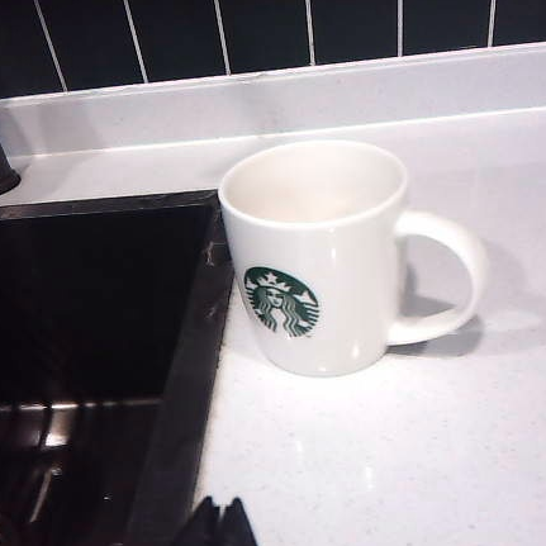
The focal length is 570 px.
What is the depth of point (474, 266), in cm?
24.1
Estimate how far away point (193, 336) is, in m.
0.317
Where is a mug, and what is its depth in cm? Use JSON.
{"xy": [323, 234], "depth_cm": 23.1}
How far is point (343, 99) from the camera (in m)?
0.525
